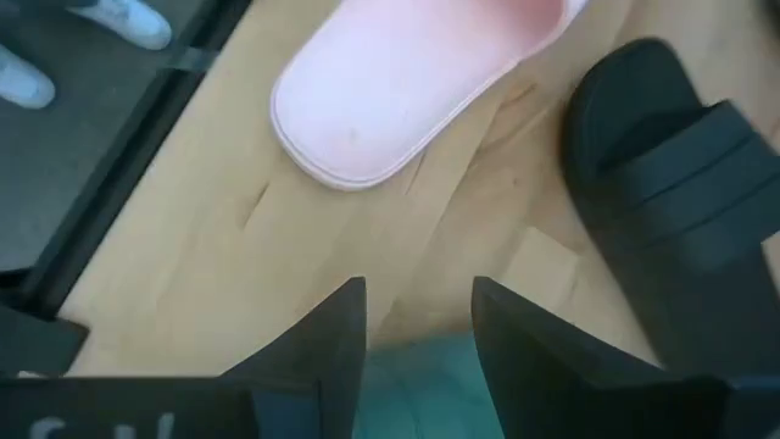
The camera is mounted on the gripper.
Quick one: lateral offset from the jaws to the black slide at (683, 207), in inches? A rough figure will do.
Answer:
6 inches right.
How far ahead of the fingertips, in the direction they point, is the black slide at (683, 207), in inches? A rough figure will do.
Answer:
~4 inches.
